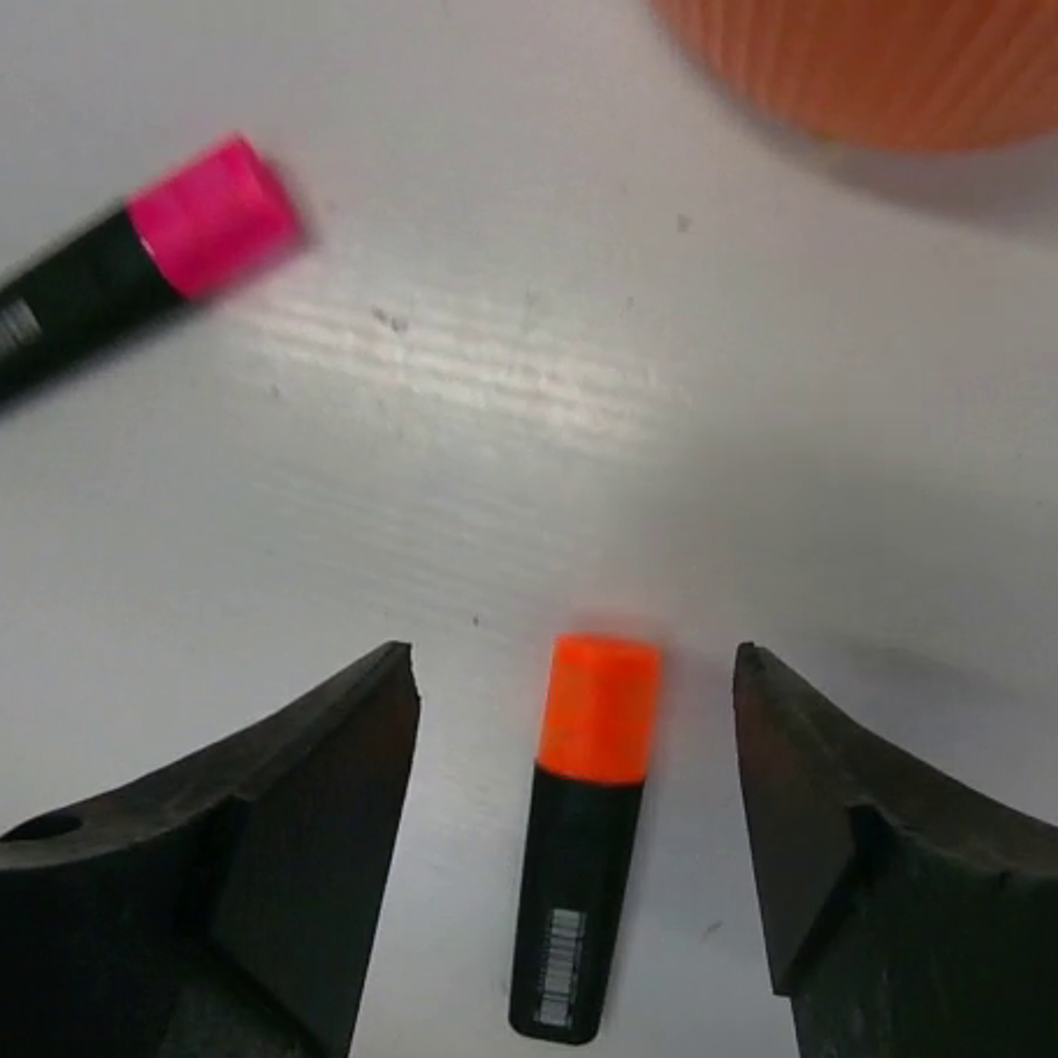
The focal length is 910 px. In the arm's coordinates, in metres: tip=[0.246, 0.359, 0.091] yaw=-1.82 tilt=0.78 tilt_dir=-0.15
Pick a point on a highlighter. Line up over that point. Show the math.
Highlighter: pixel (588, 831)
Going straight down, the gripper lands at: (619, 594)
Offset right in the image ≈ -0.005 m
Offset up in the image ≈ -0.056 m
Image right, in the arm's axes = (cos(yaw), sin(yaw)) = (cos(-1.82), sin(-1.82)) = (-0.247, -0.969)
Image up, in the arm's axes = (-sin(yaw), cos(yaw)) = (0.969, -0.247)
Move = offset right * image right + offset up * image up = -0.005 * (-0.247, -0.969) + (-0.056) * (0.969, -0.247) = (-0.053, 0.019) m
Goal = tip + move = (0.246, 0.359) + (-0.053, 0.019) = (0.193, 0.378) m
Length of the move = sqrt((-0.053)^2 + 0.019^2) = 0.056 m
Lined up before the move (within 0.02 m)? 0.056 >= 0.02, so no
